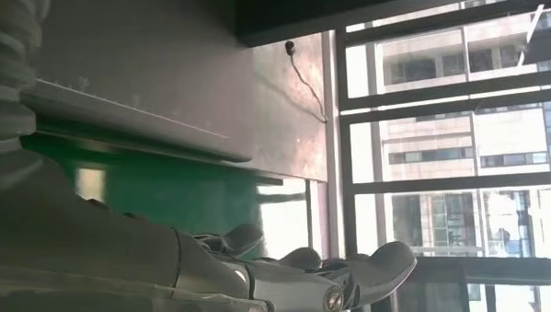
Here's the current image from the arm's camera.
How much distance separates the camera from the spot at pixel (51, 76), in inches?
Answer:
About 11.0 inches
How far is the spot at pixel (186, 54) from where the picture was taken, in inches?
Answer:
About 15.9 inches
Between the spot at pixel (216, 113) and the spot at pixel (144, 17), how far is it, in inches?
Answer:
About 5.0 inches
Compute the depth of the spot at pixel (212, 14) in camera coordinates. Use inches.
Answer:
About 17.8 inches
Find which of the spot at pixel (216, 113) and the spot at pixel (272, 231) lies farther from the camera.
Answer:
The spot at pixel (272, 231)
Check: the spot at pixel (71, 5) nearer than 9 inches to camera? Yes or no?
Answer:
No
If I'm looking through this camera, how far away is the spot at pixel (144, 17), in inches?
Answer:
About 14.0 inches
